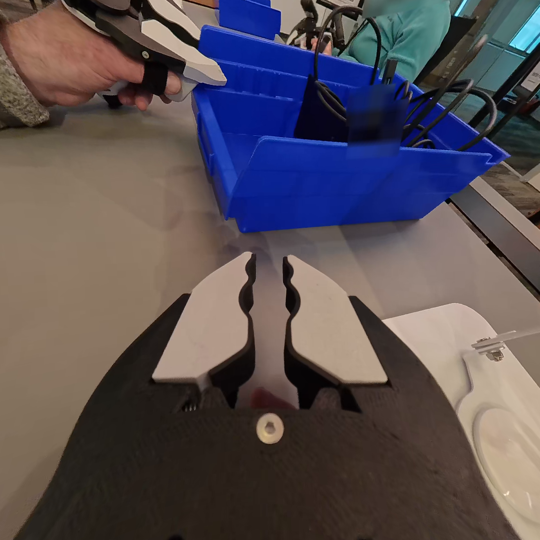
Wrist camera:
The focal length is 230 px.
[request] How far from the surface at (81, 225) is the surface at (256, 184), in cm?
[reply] 15.1 cm.
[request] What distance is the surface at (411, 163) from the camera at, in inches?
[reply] 7.7 in.
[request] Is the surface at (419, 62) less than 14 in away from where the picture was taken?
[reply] Nope.
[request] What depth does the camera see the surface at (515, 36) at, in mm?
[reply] 3843 mm.
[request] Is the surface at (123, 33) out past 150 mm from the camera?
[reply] Yep.
